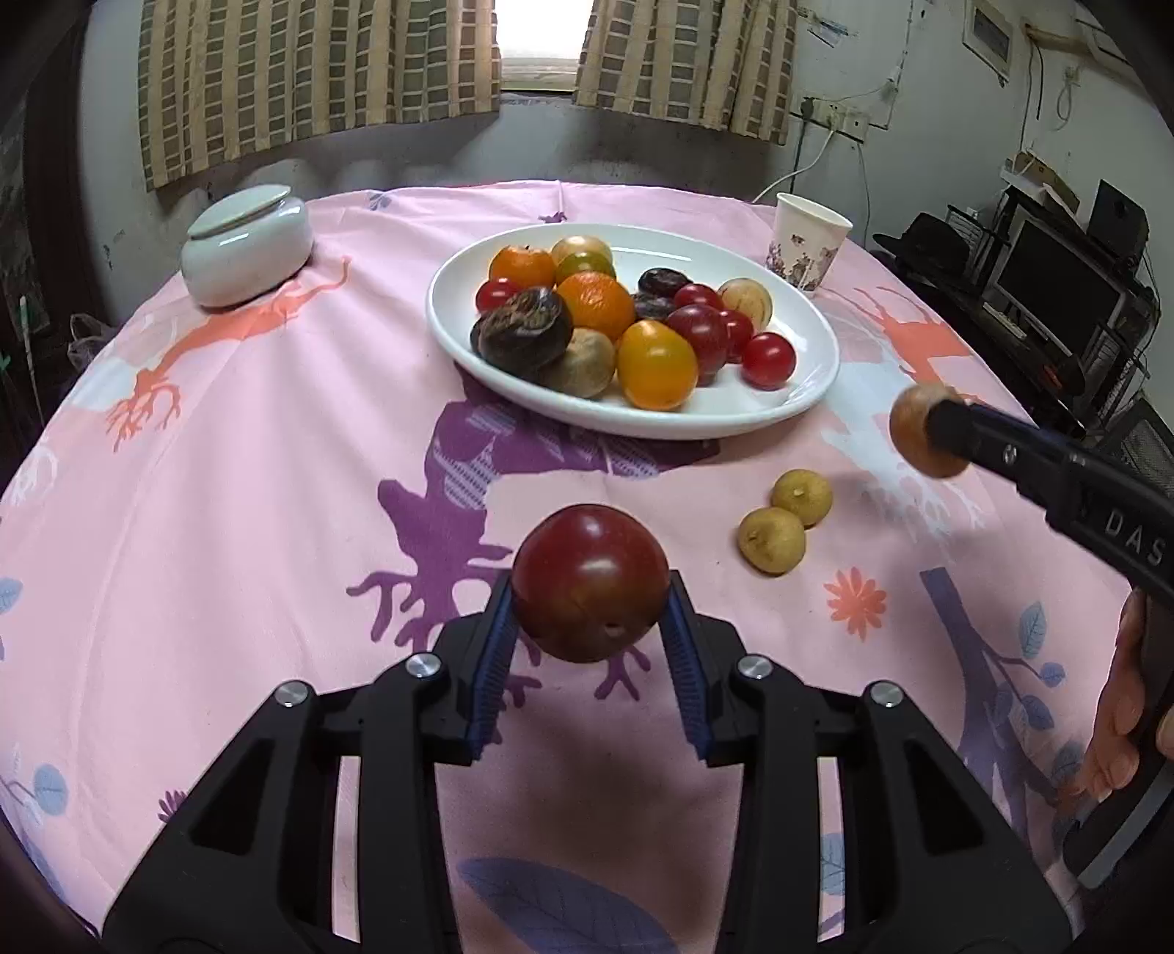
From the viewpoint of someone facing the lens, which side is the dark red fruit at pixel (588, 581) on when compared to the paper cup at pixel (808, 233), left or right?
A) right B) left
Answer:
A)
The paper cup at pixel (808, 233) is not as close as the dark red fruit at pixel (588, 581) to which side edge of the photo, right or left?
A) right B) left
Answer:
B)
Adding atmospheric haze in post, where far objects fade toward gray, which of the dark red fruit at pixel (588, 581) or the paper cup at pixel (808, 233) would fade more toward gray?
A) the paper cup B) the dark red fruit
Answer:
A)
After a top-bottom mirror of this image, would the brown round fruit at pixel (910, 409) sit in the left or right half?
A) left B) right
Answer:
B)
